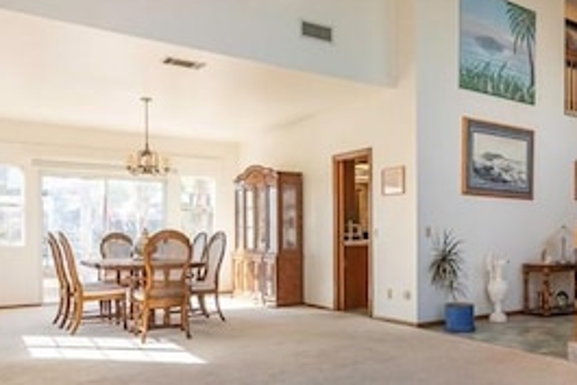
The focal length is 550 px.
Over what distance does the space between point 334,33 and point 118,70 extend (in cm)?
220

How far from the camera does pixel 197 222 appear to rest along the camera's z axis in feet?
33.3

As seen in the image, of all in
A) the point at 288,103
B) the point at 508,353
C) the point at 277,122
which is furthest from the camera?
the point at 277,122

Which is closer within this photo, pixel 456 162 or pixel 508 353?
pixel 508 353

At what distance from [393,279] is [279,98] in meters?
2.61

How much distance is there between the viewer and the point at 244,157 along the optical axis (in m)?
10.2

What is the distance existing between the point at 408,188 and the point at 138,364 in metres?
3.18

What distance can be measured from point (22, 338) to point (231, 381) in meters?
2.94

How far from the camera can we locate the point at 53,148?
893 centimetres

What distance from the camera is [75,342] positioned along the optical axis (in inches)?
223

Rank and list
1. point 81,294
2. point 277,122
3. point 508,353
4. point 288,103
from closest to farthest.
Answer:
point 508,353 < point 81,294 < point 288,103 < point 277,122

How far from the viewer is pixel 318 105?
23.9 ft

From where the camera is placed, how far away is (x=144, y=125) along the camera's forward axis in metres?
8.94

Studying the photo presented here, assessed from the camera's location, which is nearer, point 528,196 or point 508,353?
point 508,353

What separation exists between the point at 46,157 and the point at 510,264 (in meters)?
6.75

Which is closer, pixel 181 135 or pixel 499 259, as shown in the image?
pixel 499 259

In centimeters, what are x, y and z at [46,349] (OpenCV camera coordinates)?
(-206, 141, 534)

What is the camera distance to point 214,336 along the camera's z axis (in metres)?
5.71

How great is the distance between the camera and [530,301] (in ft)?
21.4

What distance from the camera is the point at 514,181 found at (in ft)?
21.4

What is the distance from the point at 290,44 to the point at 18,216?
511 cm

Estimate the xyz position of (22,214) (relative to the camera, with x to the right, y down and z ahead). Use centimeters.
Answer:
(-359, 35, 866)

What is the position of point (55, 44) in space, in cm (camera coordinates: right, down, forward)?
(-192, -126, 535)
